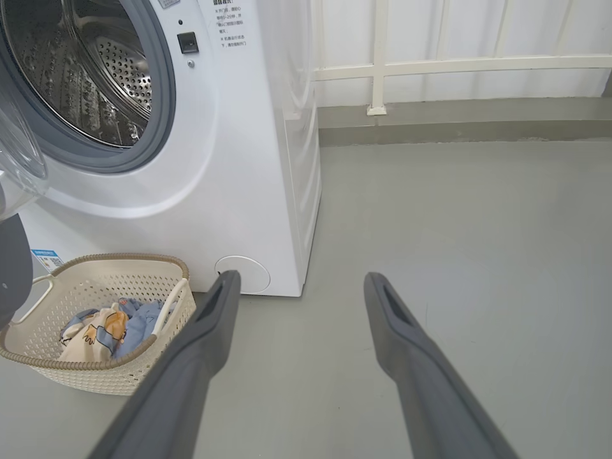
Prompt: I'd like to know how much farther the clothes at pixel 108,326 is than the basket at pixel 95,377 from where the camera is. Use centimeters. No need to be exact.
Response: 9 cm

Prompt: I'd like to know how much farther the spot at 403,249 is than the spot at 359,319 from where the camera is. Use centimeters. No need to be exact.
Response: 13 cm

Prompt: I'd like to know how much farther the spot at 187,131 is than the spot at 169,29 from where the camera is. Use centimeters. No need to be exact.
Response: 8 cm

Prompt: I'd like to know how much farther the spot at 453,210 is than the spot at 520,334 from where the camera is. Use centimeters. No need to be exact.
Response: 28 cm

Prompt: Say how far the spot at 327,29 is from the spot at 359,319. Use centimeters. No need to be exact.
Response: 98 cm

